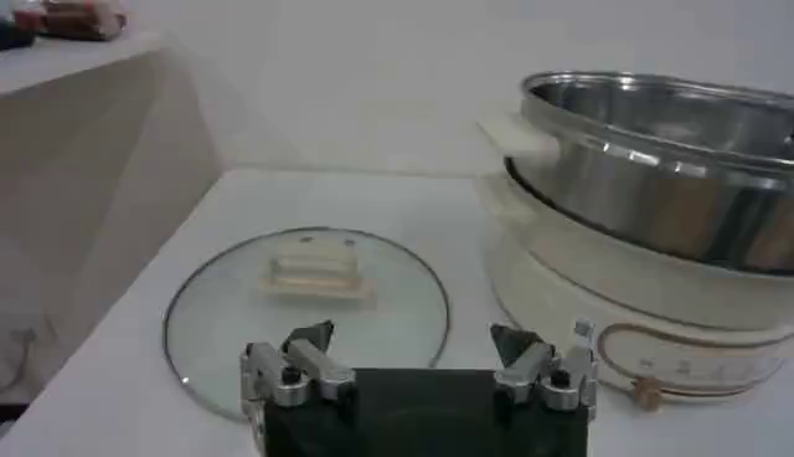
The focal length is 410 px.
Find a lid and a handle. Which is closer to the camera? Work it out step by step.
Lid: pixel (295, 278), depth ≈ 42.7 cm
Handle: pixel (522, 142), depth ≈ 31.5 cm
Comparison: 31.5 < 42.7
Closer: handle
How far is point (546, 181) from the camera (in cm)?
32.8
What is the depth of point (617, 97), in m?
0.461
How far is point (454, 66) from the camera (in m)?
0.628
